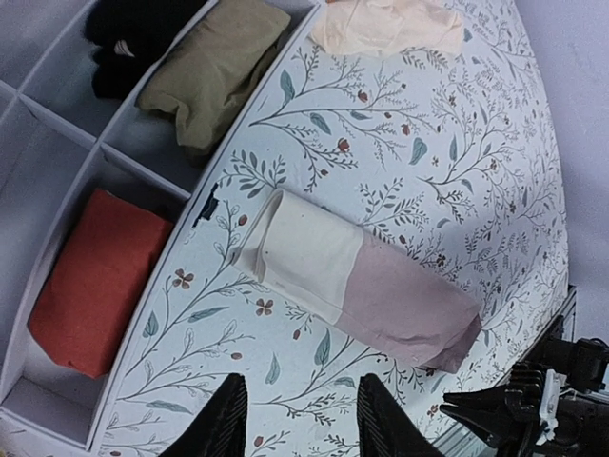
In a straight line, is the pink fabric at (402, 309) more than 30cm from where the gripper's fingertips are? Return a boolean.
False
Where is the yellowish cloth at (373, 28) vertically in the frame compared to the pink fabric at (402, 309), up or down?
Up
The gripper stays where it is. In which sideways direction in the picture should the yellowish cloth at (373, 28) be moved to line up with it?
Left
